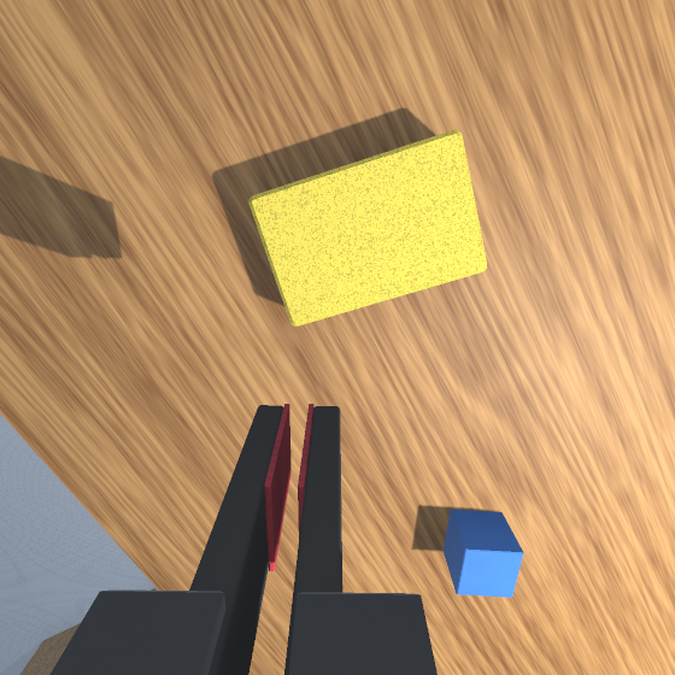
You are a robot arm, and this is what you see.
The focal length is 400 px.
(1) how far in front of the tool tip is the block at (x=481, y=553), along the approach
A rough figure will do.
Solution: Along where the gripper points, the separation between its tips and the block at (x=481, y=553) is 9 centimetres.
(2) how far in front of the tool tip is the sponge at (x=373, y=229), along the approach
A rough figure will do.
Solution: Along where the gripper points, the separation between its tips and the sponge at (x=373, y=229) is 10 centimetres.
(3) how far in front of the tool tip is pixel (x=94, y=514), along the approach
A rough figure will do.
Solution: Along where the gripper points, the separation between its tips and pixel (x=94, y=514) is 13 centimetres.
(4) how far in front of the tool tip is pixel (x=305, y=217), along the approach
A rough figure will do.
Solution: Along where the gripper points, the separation between its tips and pixel (x=305, y=217) is 10 centimetres.
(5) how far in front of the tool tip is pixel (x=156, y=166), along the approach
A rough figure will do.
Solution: Along where the gripper points, the separation between its tips and pixel (x=156, y=166) is 14 centimetres.
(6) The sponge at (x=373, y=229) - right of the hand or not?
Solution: yes
